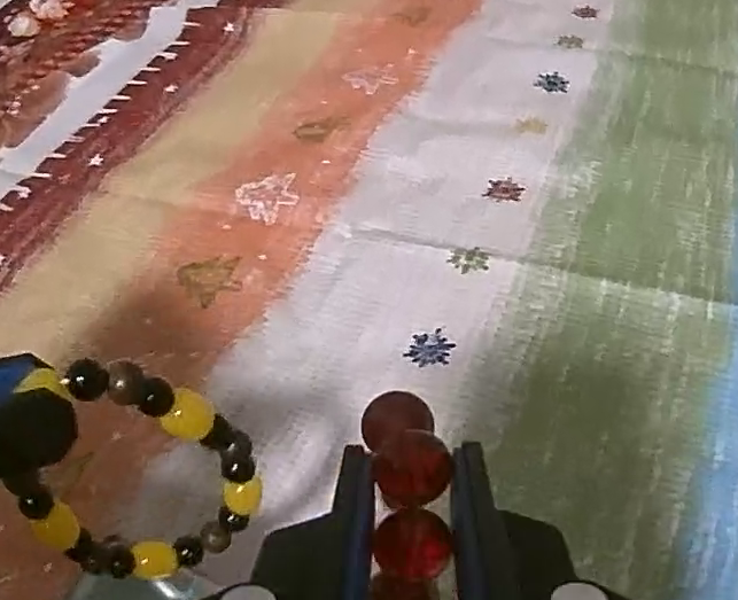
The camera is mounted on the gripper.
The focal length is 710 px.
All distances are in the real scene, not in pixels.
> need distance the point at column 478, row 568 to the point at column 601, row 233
30.0 centimeters
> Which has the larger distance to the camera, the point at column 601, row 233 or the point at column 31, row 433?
The point at column 601, row 233
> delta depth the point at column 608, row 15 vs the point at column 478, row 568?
41.4 centimeters
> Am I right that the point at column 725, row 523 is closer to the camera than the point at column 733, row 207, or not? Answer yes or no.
Yes
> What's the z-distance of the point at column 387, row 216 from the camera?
39.1 centimeters
